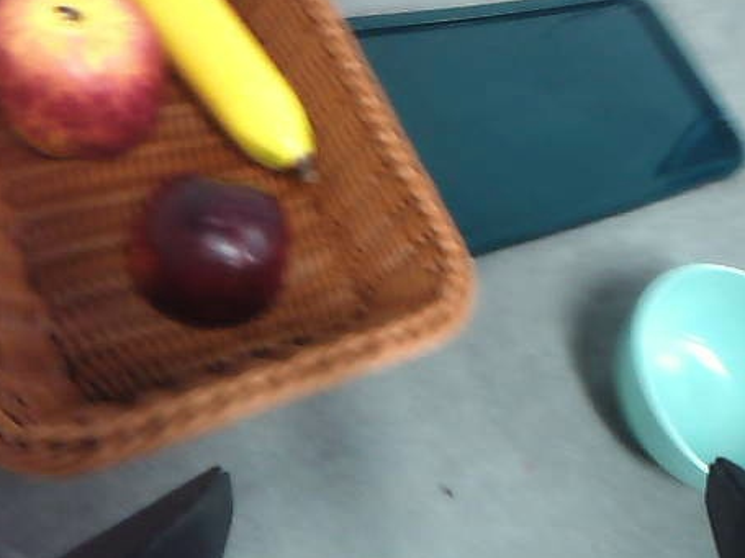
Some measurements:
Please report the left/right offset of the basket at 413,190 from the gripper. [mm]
About 28 millimeters to the left, I think.

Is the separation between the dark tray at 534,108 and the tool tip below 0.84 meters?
yes

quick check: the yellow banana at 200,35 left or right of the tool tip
Left, that's it.

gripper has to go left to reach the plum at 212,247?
yes

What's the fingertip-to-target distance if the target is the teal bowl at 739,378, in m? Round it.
The teal bowl at 739,378 is 0.34 meters away.

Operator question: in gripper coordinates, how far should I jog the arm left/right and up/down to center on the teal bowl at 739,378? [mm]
It's 152 millimeters to the right and 118 millimeters down.

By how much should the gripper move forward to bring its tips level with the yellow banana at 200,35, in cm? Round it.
26 centimeters in the pointing direction.

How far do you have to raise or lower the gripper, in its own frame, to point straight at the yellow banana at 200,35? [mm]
Move 67 millimeters up.

